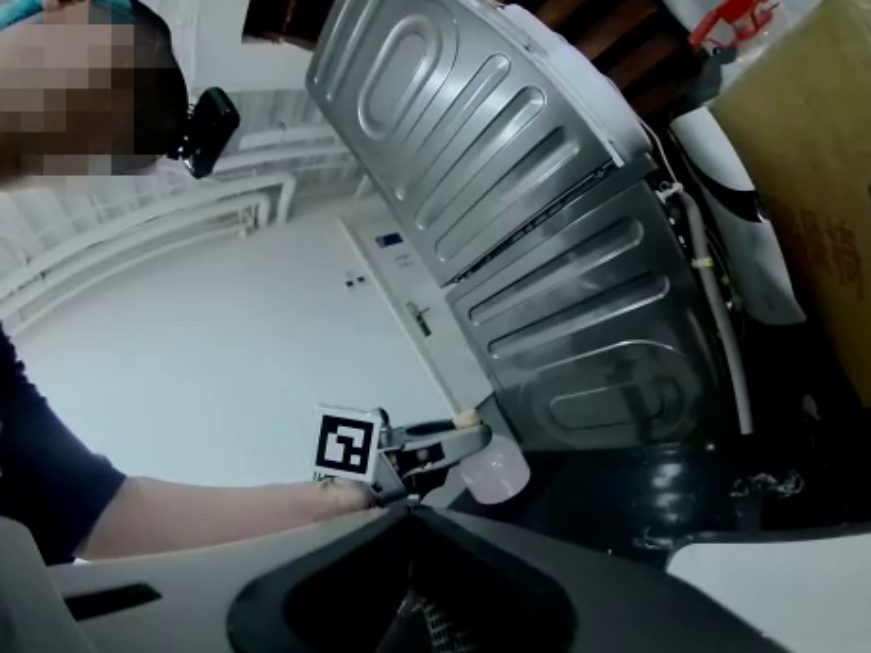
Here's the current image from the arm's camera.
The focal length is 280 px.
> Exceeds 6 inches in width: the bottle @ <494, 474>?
no
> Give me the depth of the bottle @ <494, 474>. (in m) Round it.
Approximately 0.31 meters.
